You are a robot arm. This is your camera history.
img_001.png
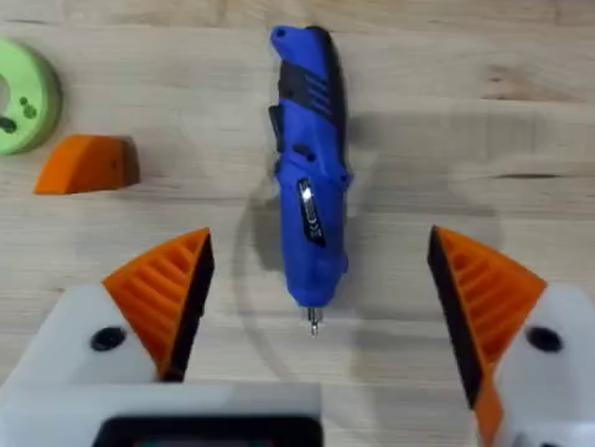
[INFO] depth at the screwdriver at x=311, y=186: 0.317m.
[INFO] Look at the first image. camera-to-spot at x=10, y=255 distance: 0.378m.
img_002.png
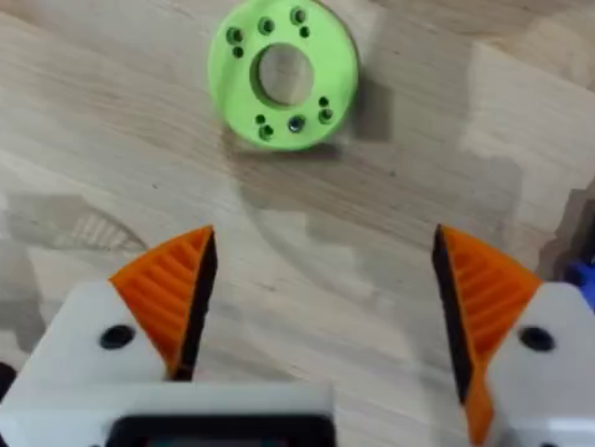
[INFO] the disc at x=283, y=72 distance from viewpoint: 0.279m.
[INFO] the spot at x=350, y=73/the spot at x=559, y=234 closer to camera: The spot at x=350, y=73.
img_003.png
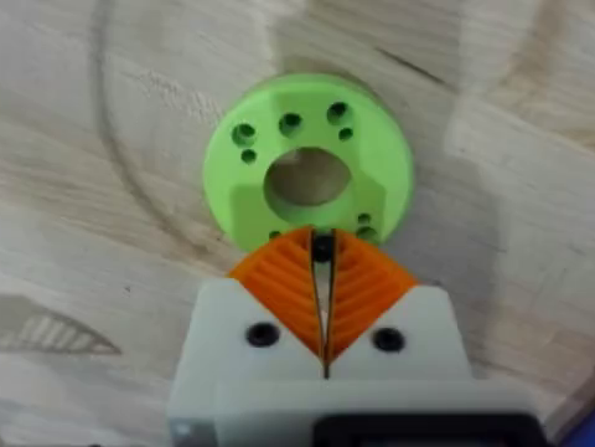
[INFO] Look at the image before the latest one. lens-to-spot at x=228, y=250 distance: 0.337m.
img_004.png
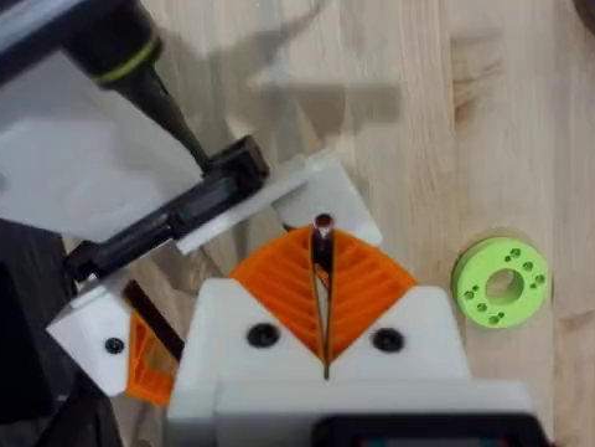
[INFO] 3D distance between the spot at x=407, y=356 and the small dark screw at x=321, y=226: 0.065m.
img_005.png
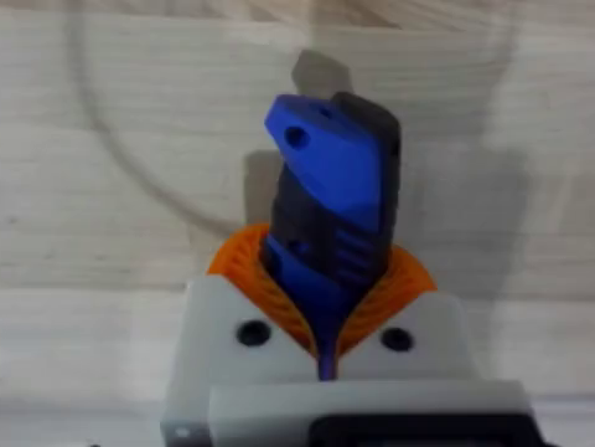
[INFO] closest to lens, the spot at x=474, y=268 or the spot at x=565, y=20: The spot at x=565, y=20.
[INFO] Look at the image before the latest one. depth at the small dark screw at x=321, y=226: 0.168m.
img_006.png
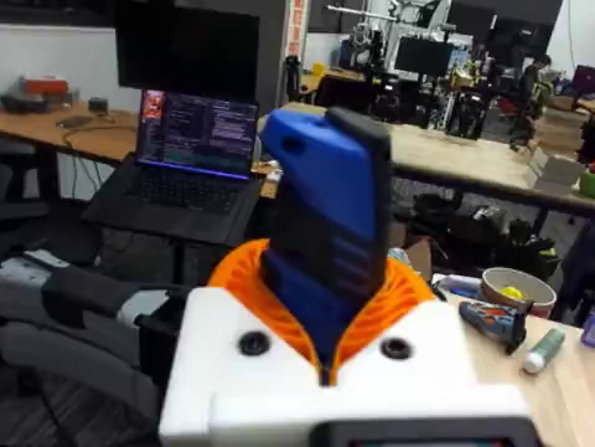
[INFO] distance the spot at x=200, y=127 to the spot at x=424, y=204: 1.765m.
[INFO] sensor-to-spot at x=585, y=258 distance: 1.980m.
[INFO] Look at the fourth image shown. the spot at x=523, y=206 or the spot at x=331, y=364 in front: The spot at x=331, y=364.
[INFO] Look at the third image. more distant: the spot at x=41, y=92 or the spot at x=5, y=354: The spot at x=5, y=354.
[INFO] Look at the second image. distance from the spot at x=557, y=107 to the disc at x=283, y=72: 0.170m.
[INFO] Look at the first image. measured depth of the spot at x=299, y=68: 0.314m.
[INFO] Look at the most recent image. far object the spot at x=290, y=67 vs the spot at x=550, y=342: The spot at x=290, y=67.
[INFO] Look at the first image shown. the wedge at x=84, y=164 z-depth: 0.300m.
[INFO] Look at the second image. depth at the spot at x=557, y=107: 0.272m.
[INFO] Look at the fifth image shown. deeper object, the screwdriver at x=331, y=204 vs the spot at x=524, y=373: The spot at x=524, y=373.
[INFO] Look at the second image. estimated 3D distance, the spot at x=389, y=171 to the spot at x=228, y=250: 0.130m.
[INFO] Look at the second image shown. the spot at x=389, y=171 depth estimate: 0.300m.
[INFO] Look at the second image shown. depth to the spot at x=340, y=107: 0.267m.
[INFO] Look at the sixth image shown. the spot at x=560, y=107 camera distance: 2.505m.
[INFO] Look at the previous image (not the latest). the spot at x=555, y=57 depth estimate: 0.172m.
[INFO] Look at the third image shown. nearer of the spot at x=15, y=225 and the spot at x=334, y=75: The spot at x=334, y=75.
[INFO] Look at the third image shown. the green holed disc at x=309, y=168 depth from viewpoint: 0.204m.
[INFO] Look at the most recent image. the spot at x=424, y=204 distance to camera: 2.594m.
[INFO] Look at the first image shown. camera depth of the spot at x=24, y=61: 0.339m.
